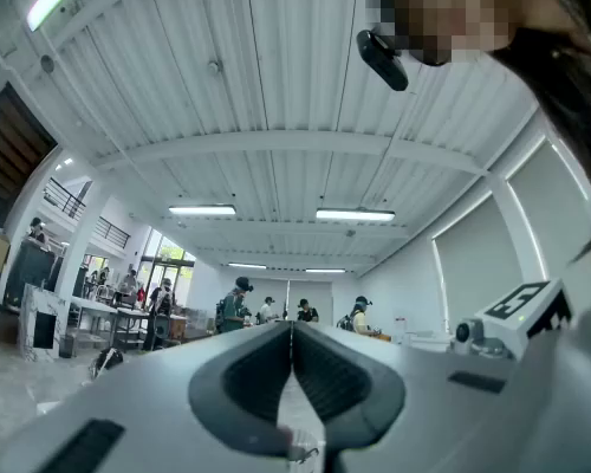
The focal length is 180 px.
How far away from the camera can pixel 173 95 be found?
4.054 feet

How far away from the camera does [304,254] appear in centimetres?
466.9

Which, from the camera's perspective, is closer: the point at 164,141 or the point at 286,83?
the point at 286,83

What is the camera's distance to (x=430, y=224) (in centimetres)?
306.5

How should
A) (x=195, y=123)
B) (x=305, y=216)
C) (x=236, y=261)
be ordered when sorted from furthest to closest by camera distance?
(x=236, y=261), (x=305, y=216), (x=195, y=123)

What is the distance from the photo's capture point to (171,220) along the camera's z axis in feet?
11.44

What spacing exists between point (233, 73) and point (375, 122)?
1.39 metres

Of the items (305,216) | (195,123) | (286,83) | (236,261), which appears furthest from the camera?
(236,261)

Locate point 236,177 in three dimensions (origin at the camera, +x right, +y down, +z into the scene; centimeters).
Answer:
(-81.9, -82.3, 236.3)

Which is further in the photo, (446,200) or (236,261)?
(236,261)

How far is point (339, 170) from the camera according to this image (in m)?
2.17

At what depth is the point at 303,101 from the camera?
140.2cm

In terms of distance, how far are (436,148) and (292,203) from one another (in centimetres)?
216.0

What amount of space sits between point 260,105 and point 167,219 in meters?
3.35

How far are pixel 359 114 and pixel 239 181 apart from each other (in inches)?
69.36

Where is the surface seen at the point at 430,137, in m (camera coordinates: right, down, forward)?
(1.511, -1.098, 1.564)

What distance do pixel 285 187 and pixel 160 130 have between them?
178.0 centimetres

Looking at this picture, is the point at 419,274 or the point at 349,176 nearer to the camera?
the point at 349,176

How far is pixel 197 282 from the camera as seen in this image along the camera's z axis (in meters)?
4.91

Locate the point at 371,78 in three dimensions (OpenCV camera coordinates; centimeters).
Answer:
(64.4, -132.3, 113.9)

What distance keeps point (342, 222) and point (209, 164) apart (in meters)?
2.46

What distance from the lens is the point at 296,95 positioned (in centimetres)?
135.2

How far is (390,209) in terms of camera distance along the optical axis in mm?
2887
